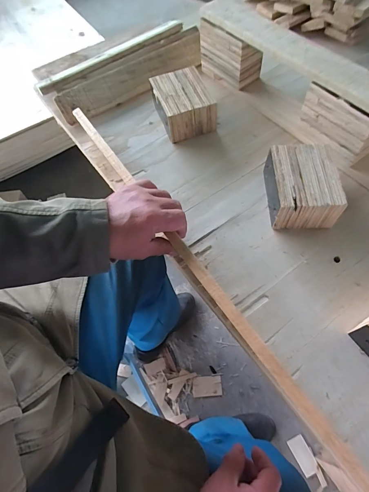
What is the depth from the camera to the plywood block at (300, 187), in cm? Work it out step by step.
Opposite edges: (305, 144), (305, 228)
Physical span across the view ≈ 13.3 cm
Apparent span = 228 − 144 = 84 px
Focal length ≈ 290 px
Depth = focal length × physical span ÷ apparent span = 290 × 13.3 ÷ 84 = 45.9 cm
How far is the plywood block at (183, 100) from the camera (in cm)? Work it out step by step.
Opposite edges: (175, 70), (195, 137)
Physical span across the view ≈ 13.7 cm
Apparent span = √((195 − 175)² + (137 − 70)²) = 70 px
Depth = focal length × physical span ÷ apparent span = 290 × 13.7 ÷ 70 = 56.8 cm
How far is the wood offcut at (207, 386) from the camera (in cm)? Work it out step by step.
Opposite edges: (192, 386), (221, 386)
Physical span across the view ≈ 9.7 cm
Apparent span = 221 − 192 = 29 px
Depth = focal length × physical span ÷ apparent span = 290 × 9.7 ÷ 29 = 97.0 cm
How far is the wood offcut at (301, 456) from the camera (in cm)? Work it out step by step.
Opposite edges: (293, 437), (314, 474)
Physical span across the view ≈ 12.5 cm
Apparent span = √((314 − 293)² + (474 − 437)²) = 43 px
Depth = focal length × physical span ÷ apparent span = 290 × 12.5 ÷ 43 = 84.3 cm
